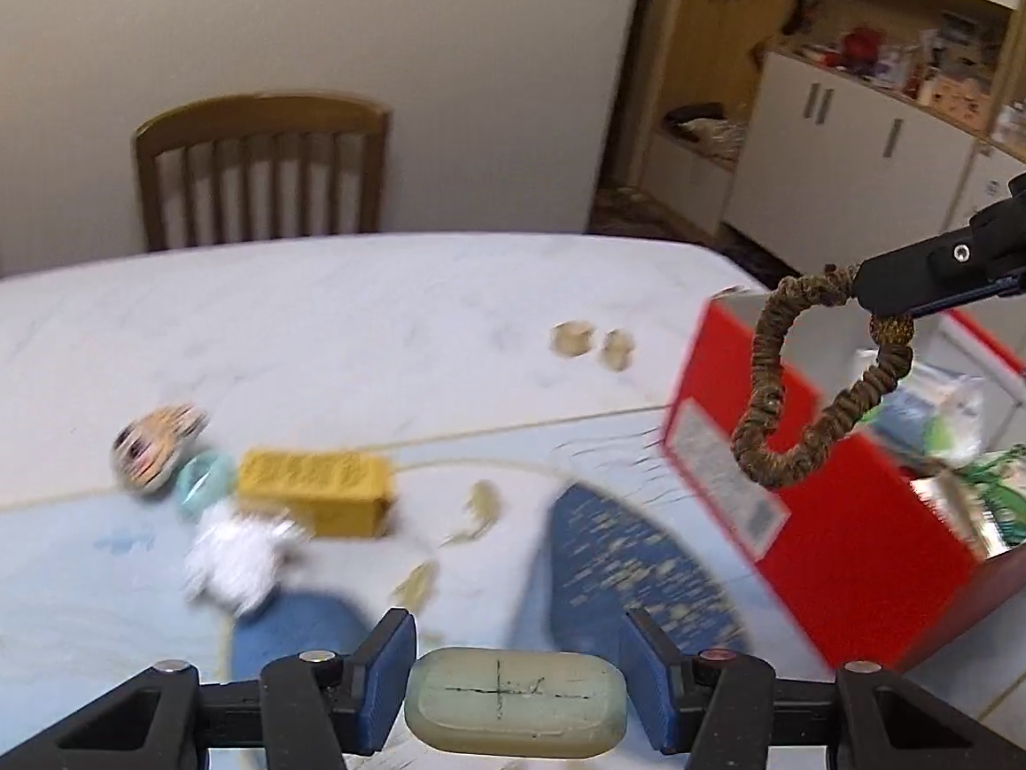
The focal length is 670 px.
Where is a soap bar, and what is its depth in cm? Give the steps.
Location: (334, 493)
Opposite edges: (313, 535), (316, 452)
Apparent size = √((316 - 313)² + (535 - 452)²) = 83 px
True size ≈ 4.1 cm
Depth = focal length · true size / apparent size = 670 · 4.1 / 83 = 33.1 cm
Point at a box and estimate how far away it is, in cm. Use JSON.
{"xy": [866, 569], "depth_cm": 27.8}
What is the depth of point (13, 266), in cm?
95.7
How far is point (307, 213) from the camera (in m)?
1.133
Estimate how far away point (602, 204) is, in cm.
295.9
